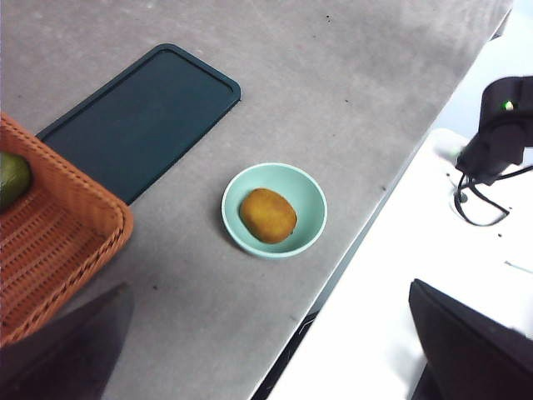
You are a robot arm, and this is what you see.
### Suppose the image were accidentally flipped top-to-bottom. On which side of centre would the brown wicker basket at (63, 229) then be, left or right?
left

### If this photo were flipped horizontally, which side would the green fruit at (15, 174) be on, left or right?
right

